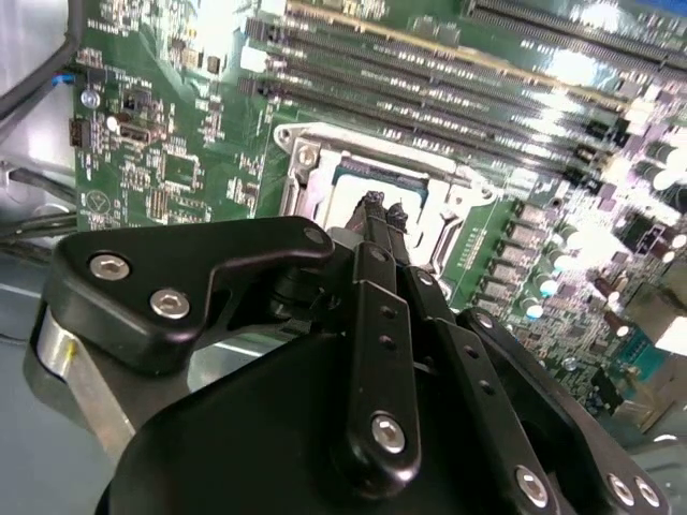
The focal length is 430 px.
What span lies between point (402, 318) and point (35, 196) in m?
0.234

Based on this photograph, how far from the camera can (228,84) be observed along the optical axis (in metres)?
0.181

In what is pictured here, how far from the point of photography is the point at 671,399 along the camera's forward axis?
0.201 m

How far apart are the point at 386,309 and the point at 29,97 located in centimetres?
15.5

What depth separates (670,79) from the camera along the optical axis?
160 millimetres

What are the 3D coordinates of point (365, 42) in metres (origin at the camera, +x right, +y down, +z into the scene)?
(0.009, -0.084, 0.166)

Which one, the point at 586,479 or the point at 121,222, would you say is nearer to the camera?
the point at 586,479

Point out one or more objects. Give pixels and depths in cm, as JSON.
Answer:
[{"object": "cover", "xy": [309, 163], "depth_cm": 18.7}]

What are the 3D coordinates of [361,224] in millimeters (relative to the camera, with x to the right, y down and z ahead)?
(7, -10, 146)

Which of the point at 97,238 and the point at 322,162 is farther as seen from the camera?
the point at 322,162

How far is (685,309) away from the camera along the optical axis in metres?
0.185

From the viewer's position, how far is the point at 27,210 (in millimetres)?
237

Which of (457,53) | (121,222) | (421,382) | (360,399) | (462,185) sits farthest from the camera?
(121,222)

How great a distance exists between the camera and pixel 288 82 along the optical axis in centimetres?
17.5

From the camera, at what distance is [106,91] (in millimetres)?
186

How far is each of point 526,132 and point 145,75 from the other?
0.164 meters

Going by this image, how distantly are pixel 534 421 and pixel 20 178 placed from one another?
10.34 inches

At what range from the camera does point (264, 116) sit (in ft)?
0.609
